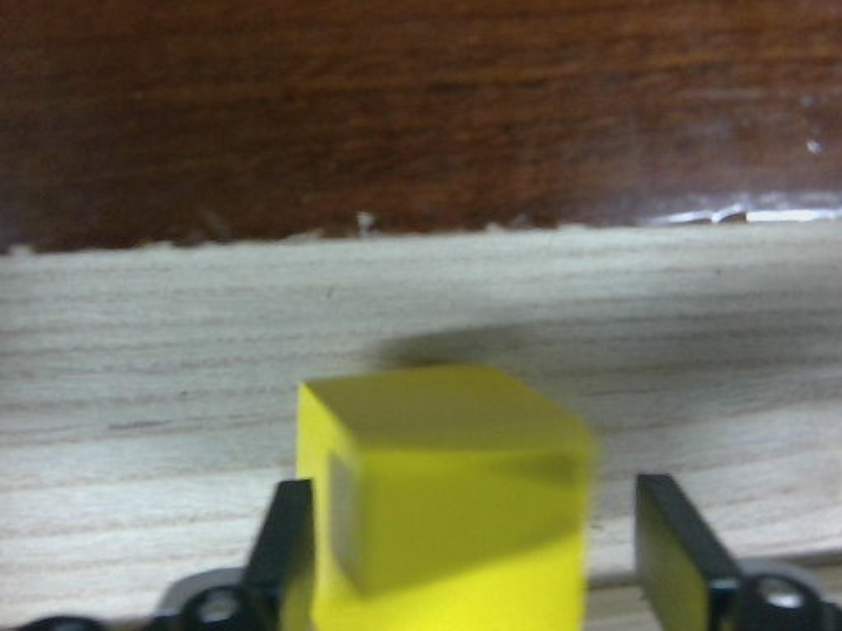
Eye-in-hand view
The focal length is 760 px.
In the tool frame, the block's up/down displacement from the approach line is 0.02 metres up.
